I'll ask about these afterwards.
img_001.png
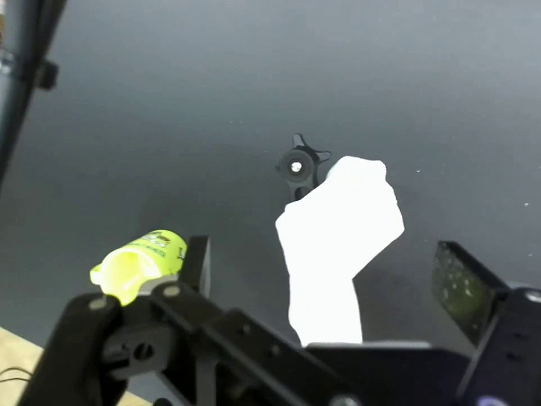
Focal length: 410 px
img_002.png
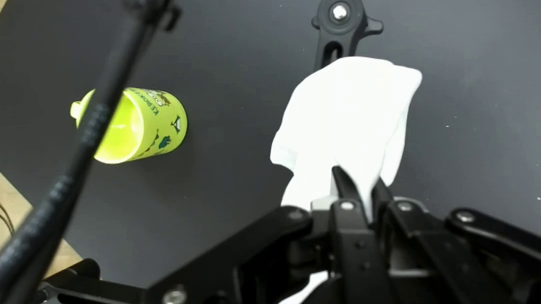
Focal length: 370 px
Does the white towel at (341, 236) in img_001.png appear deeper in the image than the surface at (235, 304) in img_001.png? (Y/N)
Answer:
N
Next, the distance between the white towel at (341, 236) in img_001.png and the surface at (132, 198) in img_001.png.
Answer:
381 mm
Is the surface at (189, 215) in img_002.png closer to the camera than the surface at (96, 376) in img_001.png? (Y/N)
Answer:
N
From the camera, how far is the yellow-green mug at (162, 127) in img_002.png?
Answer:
439 mm
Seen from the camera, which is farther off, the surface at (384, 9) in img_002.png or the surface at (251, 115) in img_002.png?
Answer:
the surface at (251, 115) in img_002.png
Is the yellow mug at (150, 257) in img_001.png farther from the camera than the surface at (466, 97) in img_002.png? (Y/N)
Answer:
Y
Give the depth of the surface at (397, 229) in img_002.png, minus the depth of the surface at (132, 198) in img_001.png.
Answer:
-474 mm
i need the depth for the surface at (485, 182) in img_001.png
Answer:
492 mm
